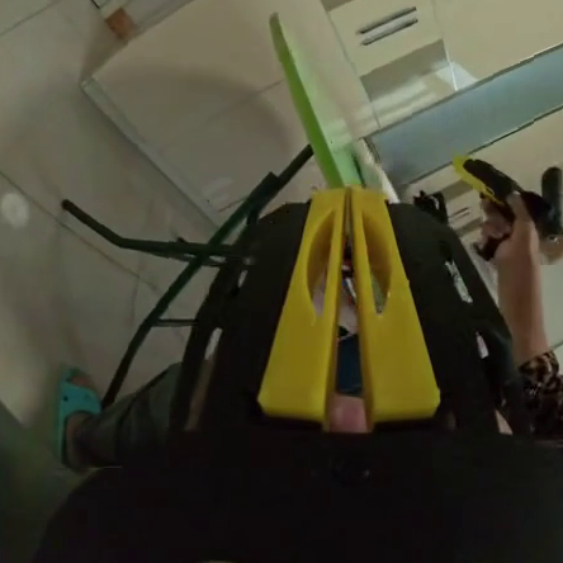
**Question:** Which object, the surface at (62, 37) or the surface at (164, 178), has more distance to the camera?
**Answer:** surface at (164, 178)

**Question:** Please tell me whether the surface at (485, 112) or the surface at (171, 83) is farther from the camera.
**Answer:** surface at (485, 112)

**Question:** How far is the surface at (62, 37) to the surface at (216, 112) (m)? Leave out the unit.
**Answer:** 0.78

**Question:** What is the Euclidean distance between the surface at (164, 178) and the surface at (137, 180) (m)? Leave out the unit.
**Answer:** 0.22

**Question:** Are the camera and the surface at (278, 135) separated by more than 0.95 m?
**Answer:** Yes

